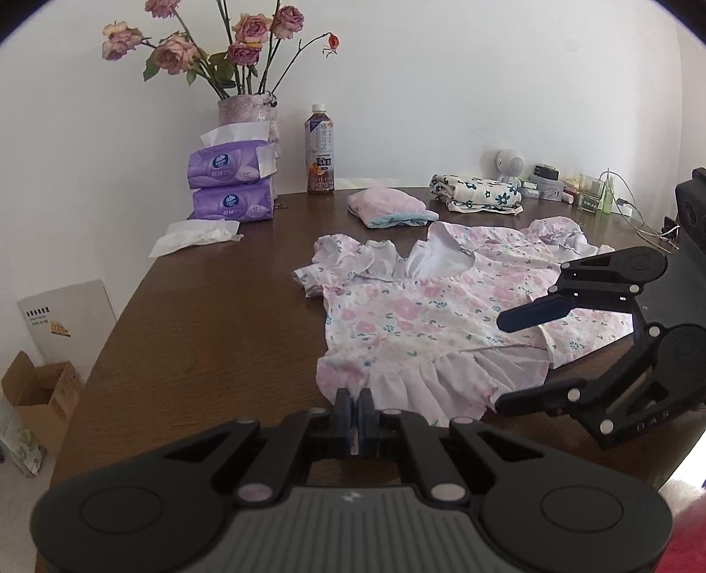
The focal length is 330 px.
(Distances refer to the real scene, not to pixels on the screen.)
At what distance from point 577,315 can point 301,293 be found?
292mm

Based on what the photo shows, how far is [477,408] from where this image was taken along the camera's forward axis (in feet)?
0.64

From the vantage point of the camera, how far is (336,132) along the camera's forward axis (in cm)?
69.2

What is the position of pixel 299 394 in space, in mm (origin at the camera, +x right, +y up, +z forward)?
(-36, -52, 218)

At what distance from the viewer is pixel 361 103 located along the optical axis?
2.169ft

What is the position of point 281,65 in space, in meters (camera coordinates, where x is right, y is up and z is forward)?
(-0.162, 0.574, 0.567)

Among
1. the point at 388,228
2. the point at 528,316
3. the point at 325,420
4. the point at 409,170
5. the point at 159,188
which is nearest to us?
the point at 325,420

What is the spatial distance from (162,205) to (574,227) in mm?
896

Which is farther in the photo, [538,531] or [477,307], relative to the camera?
[477,307]

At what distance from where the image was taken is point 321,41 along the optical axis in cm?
54.8

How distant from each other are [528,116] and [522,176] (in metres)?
0.20

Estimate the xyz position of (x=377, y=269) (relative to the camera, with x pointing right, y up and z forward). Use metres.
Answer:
(0.026, 0.053, 0.349)

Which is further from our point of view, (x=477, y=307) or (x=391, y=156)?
(x=391, y=156)

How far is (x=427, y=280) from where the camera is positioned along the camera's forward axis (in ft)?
1.10

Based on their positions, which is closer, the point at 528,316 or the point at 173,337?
the point at 528,316

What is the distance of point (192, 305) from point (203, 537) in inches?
12.27

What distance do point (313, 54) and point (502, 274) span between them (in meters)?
0.65

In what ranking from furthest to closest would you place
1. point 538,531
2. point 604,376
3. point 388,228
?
point 388,228, point 604,376, point 538,531

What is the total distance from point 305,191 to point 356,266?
47.8cm

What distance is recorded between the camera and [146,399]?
0.678ft

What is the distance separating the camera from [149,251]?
28.97 inches

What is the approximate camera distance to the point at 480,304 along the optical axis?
30.3cm

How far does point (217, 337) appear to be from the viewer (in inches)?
10.62
